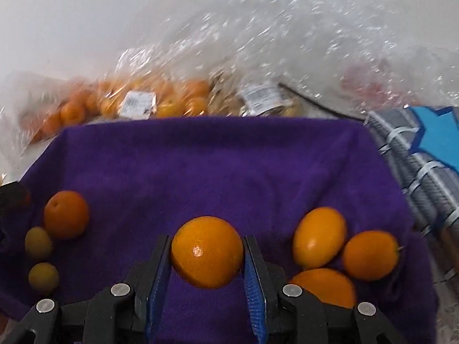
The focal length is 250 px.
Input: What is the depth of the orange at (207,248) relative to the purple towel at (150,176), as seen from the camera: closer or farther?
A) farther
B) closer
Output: B
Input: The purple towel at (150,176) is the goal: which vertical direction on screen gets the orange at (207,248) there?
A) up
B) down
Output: A
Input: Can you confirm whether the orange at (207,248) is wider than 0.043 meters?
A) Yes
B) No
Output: B
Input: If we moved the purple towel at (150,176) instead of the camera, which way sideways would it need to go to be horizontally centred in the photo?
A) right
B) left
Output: A
